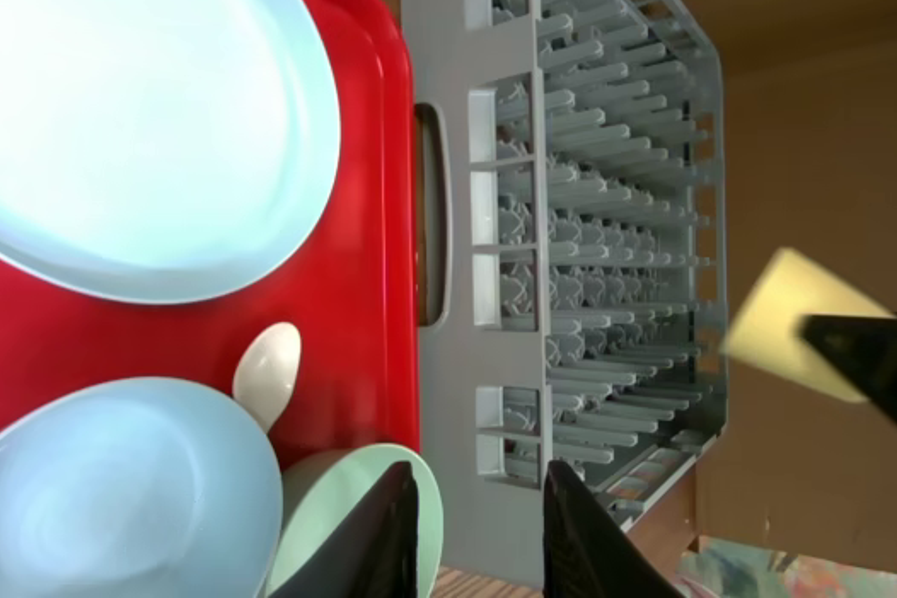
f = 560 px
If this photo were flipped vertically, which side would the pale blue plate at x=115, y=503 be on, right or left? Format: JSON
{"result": "left"}
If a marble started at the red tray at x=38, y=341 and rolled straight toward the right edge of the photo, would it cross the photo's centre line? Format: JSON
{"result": "yes"}
